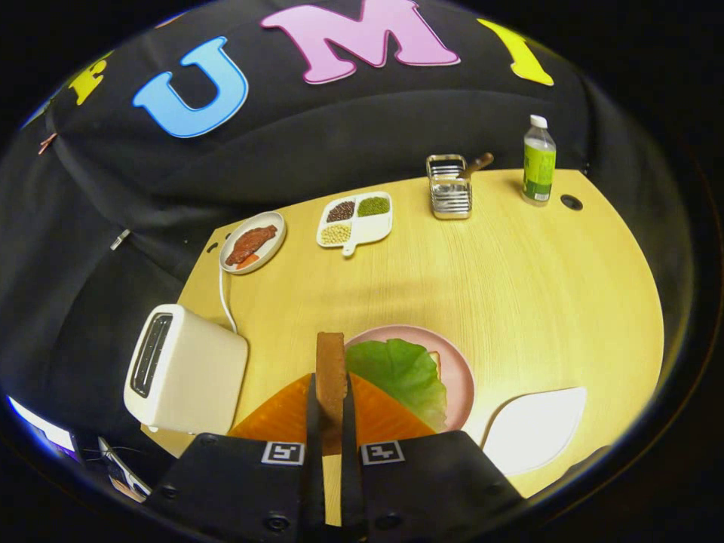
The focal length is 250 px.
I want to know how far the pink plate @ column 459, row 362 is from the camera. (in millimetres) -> 267 millimetres.
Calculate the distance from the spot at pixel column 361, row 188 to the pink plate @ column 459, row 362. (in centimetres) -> 51.8 centimetres.
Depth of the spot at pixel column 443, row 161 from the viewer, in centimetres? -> 42.9 centimetres.
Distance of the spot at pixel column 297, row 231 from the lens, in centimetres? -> 57.6 centimetres.
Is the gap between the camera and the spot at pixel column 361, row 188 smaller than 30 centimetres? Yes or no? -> No.
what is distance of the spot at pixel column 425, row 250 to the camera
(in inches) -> 16.4 inches.
